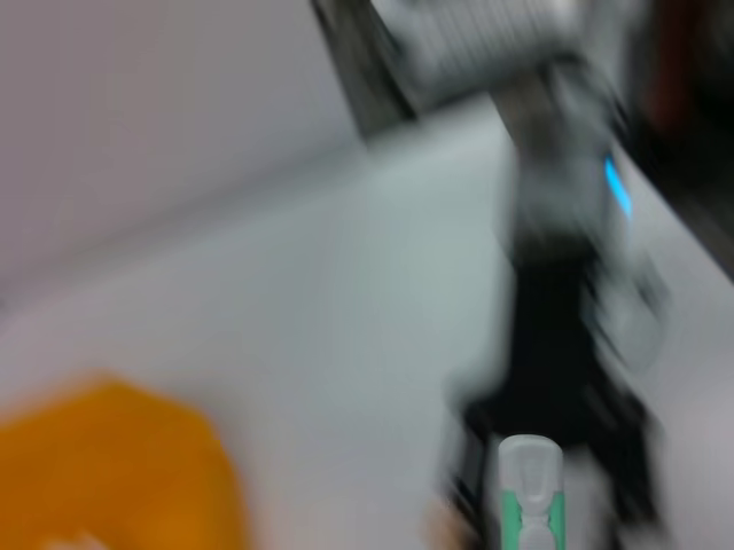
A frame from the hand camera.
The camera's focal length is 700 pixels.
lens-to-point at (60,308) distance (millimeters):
717
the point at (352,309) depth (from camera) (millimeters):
581
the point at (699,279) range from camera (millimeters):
493
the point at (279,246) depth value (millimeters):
672
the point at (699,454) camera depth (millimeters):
407
